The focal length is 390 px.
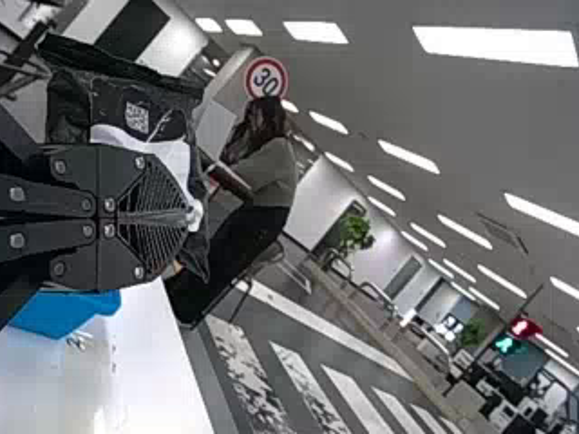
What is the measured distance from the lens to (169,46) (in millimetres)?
6708

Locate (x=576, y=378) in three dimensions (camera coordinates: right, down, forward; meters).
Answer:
(4.843, 2.741, 6.340)

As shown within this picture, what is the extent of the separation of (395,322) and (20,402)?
22.699 ft

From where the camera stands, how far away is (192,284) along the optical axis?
7.688 ft

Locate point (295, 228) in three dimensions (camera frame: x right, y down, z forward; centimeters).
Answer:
(12.2, 20.9, 701.6)

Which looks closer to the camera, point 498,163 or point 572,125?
point 572,125

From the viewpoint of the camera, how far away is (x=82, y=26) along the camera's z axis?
6019mm

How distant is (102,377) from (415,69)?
3.669 meters

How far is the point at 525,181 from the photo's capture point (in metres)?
3.704

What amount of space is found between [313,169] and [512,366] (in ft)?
16.089

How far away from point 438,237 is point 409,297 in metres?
1.212

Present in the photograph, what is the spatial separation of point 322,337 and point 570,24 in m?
3.800

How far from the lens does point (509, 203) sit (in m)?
4.252

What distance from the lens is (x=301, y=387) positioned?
295.5cm

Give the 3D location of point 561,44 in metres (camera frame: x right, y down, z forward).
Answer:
(1.492, -0.949, 2.055)

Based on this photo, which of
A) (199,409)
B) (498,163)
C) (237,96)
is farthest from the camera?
(237,96)

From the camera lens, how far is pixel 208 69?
270.73 inches

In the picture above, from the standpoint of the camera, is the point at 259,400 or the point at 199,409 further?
the point at 259,400

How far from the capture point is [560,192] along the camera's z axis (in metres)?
3.414

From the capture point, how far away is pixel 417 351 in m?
6.628

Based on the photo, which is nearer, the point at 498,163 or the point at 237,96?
the point at 498,163

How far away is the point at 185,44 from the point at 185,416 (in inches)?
283.85

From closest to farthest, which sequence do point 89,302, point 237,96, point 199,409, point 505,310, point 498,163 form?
1. point 89,302
2. point 199,409
3. point 498,163
4. point 237,96
5. point 505,310
